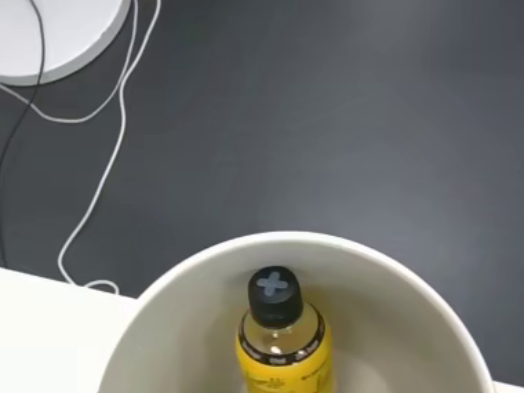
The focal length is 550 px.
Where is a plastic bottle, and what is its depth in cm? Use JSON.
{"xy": [288, 386], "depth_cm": 33.5}
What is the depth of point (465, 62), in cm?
135.5
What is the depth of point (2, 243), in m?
1.40
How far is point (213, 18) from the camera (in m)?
1.53
